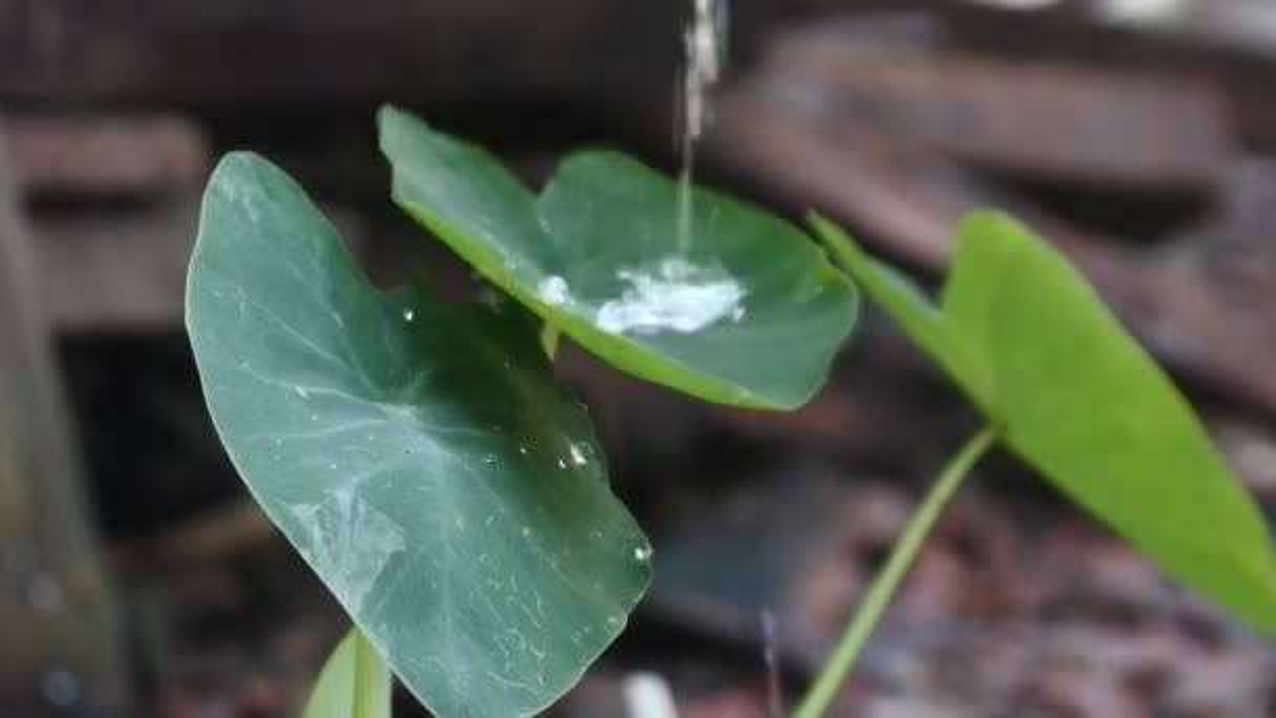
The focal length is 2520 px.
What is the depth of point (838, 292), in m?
0.817
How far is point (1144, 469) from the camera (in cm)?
86.5
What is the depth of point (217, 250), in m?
0.732
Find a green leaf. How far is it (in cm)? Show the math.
Position in the image: (636, 267)
Opposite edges: (385, 154), (834, 351)
Size in the image = sqrt((834 - 385)^2 + (351 - 154)^2) = 490 px
Actual size ≈ 16.1 cm
Distance = focal length * actual size / size in the image = 2520 * 16.1 / 490 = 82.8 cm
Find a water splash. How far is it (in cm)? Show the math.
Position in the image: (672, 299)
Opposite edges: (599, 309), (743, 290)
Size in the image = sqrt((743 - 599)^2 + (309 - 290)^2) = 145 px
Actual size ≈ 4.8 cm
Distance = focal length * actual size / size in the image = 2520 * 4.8 / 145 = 83.4 cm
